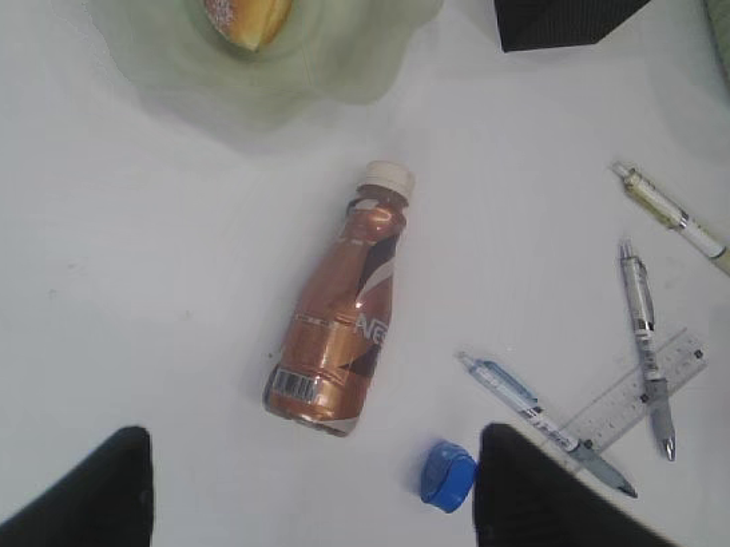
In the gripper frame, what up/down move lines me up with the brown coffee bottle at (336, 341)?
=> 8.0 centimetres down
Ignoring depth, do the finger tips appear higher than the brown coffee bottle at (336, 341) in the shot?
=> No
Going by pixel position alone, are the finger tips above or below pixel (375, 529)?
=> Above
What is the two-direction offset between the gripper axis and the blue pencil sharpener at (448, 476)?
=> 8.2 centimetres right / 16.4 centimetres down
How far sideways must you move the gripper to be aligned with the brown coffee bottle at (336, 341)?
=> 1.4 centimetres right
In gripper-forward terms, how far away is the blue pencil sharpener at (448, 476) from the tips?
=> 22.4 centimetres
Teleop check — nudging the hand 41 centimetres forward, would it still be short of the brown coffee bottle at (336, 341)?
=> No
